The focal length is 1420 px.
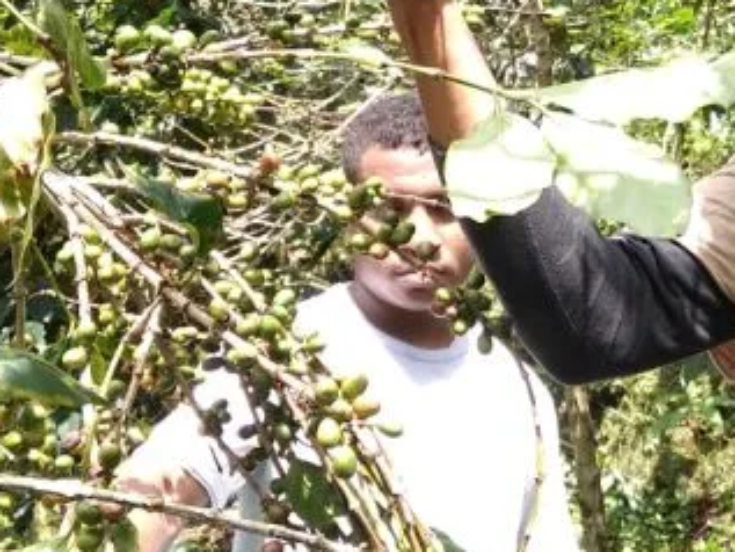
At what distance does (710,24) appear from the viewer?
4012mm

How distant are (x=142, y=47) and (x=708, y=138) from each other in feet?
11.8

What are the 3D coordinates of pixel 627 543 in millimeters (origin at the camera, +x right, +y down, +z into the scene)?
(1176, 1213, 6389)

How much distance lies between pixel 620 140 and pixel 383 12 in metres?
2.67

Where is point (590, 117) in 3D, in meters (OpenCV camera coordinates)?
(0.12, -0.09, 0.76)

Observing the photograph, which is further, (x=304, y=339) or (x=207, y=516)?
(x=304, y=339)

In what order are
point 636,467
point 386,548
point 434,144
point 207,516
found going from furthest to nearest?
1. point 636,467
2. point 434,144
3. point 386,548
4. point 207,516

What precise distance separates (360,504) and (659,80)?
1.51 feet

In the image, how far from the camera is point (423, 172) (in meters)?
1.96

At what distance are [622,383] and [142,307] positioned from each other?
5.30 meters

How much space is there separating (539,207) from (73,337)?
0.44 metres

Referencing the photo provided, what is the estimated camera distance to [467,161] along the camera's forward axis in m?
0.75

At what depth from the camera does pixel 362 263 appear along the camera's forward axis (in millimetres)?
2016

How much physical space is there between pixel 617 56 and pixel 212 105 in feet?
10.4

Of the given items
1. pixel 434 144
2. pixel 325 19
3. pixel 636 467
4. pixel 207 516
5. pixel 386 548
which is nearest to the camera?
pixel 207 516

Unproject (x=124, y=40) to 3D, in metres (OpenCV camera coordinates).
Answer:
(-0.20, -0.20, 1.23)

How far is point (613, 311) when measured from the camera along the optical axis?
1.40 metres

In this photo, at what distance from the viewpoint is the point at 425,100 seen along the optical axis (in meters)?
1.26

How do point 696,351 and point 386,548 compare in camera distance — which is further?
point 696,351

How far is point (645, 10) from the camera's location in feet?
13.7

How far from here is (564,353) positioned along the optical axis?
1.39 metres

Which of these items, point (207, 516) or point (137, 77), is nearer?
point (207, 516)

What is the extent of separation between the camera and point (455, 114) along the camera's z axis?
126cm
